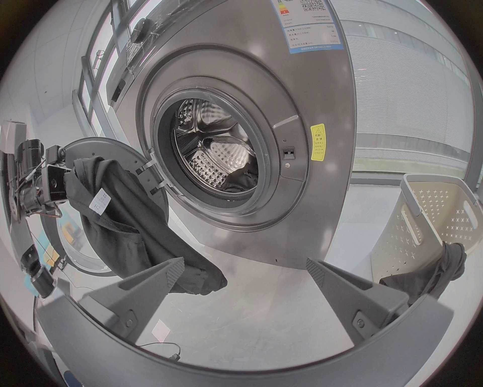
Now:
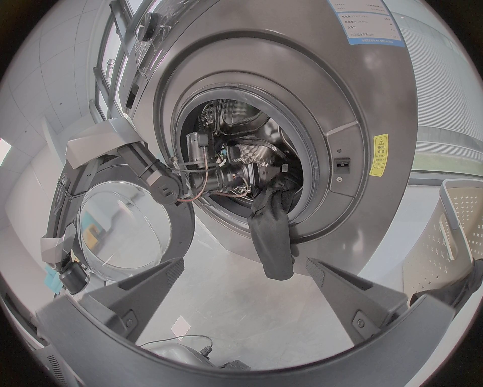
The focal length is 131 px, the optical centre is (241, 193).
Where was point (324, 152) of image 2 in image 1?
[273, 142]
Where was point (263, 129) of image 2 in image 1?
[236, 128]
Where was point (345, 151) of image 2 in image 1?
[289, 140]
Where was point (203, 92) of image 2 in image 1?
[179, 91]
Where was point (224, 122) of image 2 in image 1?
[201, 121]
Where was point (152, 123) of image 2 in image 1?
[134, 116]
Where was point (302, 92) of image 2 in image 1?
[253, 94]
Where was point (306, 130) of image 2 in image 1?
[257, 124]
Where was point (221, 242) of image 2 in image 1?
[195, 235]
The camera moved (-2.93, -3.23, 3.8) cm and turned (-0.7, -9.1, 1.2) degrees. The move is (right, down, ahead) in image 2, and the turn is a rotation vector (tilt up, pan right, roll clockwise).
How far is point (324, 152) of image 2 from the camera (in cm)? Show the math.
Match in image 1: (273, 142)
Lens distortion: too large to triangulate
Depth by eye ≈ 14.9 cm
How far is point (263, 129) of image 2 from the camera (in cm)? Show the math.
Match in image 1: (236, 128)
Lens distortion: small
Without the rotation = (236, 128) rotated by (0.7, 9.1, -1.2) degrees = (256, 126)
Disparity in x = 256 - 263 = -7 px, too small to triangulate
Depth by eye ≈ 44.6 cm
